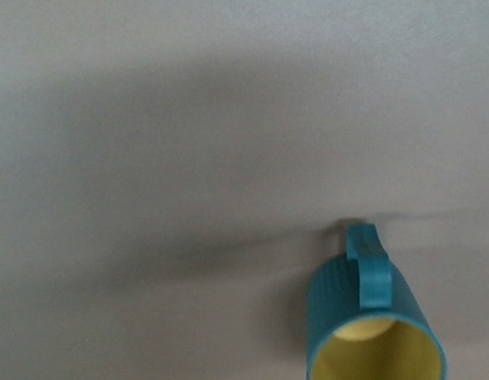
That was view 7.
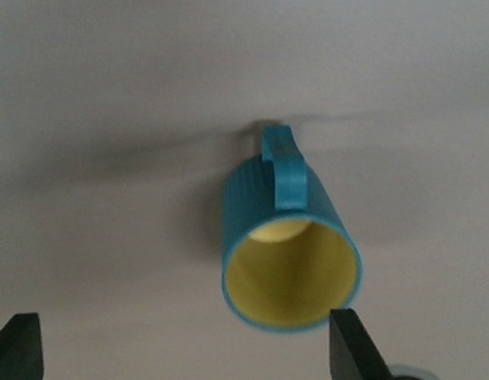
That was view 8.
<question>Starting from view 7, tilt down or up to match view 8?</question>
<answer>down</answer>
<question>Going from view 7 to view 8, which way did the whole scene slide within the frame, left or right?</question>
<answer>left</answer>
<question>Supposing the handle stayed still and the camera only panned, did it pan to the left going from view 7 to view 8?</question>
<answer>no</answer>
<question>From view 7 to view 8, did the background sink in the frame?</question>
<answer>no</answer>
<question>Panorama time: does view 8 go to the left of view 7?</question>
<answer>no</answer>
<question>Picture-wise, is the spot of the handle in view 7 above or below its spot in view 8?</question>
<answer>below</answer>
